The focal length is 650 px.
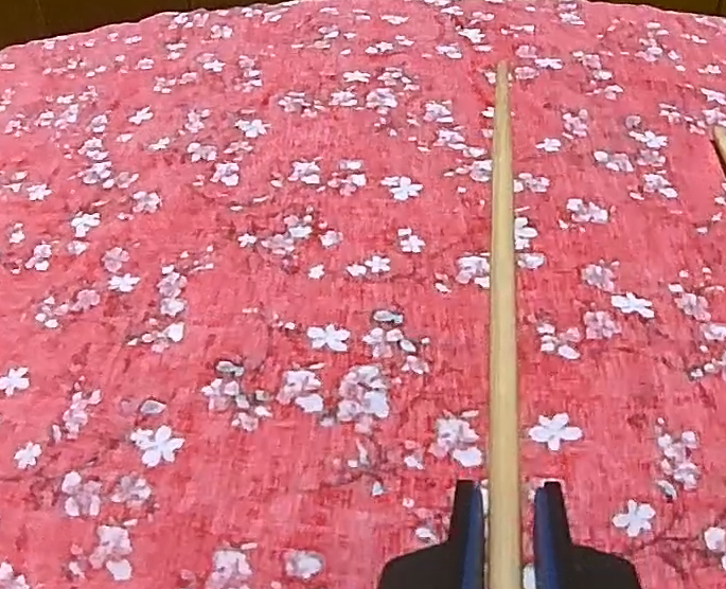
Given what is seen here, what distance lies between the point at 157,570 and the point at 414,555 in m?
0.064

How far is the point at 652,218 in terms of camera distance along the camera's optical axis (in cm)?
18.1

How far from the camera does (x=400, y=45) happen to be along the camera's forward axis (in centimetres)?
27.1

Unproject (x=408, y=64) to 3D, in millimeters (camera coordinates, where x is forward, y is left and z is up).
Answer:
(259, -16, 96)

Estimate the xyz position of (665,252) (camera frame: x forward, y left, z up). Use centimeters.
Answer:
(17.1, -8.5, 1.3)

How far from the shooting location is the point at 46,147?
25.3 cm

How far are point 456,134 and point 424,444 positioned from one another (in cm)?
12.1

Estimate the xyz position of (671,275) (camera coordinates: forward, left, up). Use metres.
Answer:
(0.164, -0.084, 0.006)

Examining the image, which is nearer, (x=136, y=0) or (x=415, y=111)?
(x=415, y=111)

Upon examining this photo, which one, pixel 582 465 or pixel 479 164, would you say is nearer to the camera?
pixel 582 465

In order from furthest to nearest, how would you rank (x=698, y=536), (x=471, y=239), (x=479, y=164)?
1. (x=479, y=164)
2. (x=471, y=239)
3. (x=698, y=536)

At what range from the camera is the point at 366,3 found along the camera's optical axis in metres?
0.308

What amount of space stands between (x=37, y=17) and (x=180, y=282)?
58.34 inches

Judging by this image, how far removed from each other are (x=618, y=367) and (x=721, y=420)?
1.10 inches

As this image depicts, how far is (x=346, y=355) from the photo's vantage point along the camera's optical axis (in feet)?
0.519

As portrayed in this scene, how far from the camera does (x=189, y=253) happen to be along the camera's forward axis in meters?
0.192

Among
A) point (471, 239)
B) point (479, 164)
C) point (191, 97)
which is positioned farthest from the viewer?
point (191, 97)

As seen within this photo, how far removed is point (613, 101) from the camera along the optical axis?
0.228m

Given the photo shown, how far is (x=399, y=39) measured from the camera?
10.93 inches

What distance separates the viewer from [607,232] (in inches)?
7.03

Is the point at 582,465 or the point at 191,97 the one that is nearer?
the point at 582,465

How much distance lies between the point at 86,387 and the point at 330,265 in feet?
0.245

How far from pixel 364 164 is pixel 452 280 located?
0.200ft
